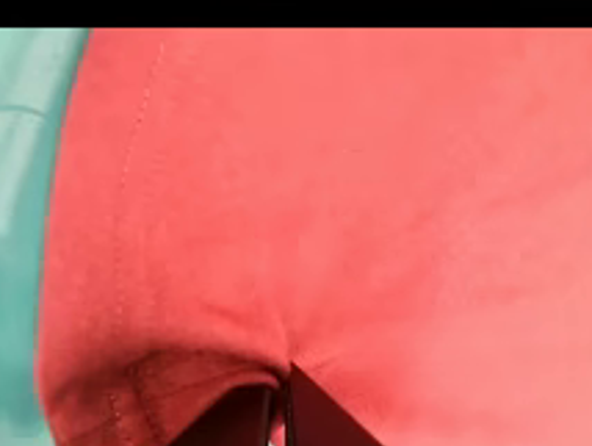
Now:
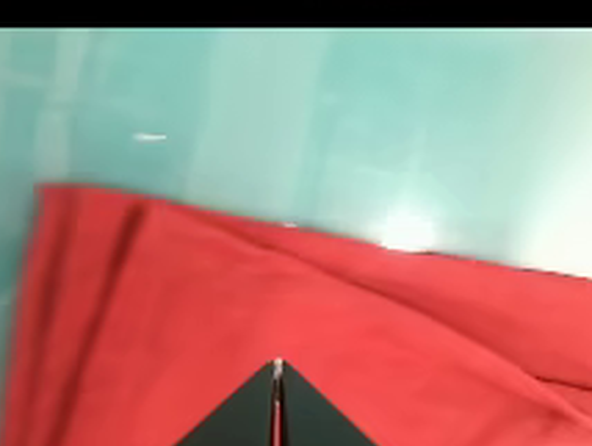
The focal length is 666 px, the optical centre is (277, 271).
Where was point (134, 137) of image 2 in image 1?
out of view
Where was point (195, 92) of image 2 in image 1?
out of view
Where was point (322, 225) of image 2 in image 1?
out of view
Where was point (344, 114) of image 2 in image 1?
out of view
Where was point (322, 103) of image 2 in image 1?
out of view
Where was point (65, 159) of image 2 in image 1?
out of view
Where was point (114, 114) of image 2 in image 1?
out of view
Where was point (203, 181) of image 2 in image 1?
out of view
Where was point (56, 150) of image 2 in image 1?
out of view
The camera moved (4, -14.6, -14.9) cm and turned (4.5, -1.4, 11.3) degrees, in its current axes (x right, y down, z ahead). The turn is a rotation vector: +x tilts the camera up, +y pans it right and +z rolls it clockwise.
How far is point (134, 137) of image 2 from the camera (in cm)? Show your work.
In image 1: out of view, so can't triangulate
Depth by eye ~ 26.9 cm
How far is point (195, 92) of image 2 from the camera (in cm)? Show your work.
In image 1: out of view, so can't triangulate
Depth by eye ~ 27.9 cm
